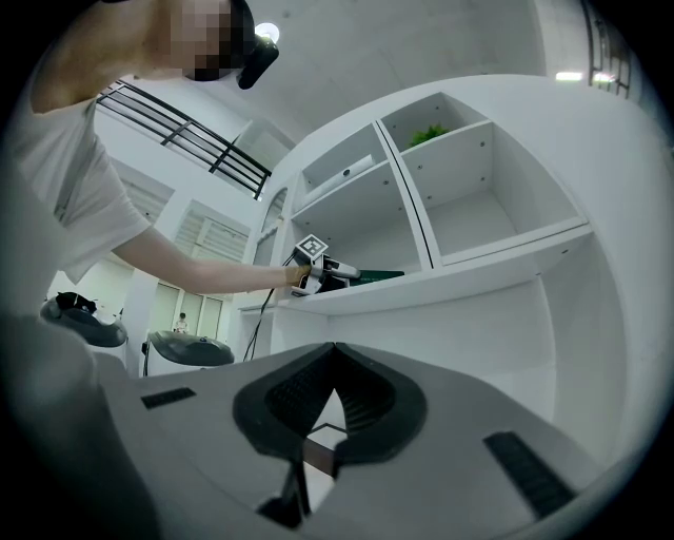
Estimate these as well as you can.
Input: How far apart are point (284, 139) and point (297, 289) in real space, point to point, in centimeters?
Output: About 378.9 centimeters
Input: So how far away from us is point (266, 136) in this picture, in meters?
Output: About 2.641 meters
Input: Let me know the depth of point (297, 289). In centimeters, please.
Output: About 37.7 centimeters
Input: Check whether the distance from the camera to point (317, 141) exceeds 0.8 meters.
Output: Yep
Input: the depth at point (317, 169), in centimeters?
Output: About 67.9 centimeters
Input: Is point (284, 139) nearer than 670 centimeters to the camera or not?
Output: Yep
